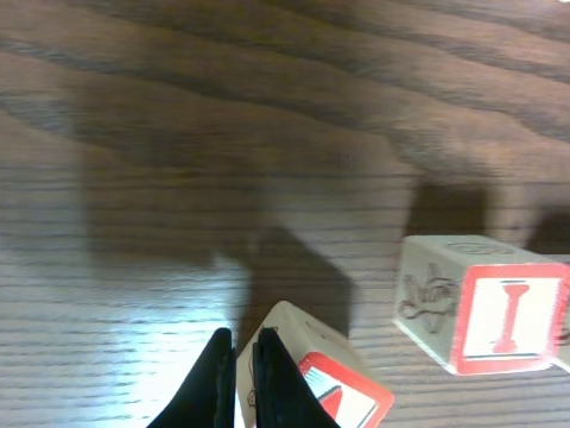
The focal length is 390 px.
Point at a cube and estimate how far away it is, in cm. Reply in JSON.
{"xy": [482, 291], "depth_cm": 9.7}
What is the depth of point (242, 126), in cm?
10.9
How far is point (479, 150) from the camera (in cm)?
12.2
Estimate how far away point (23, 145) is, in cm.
10.2
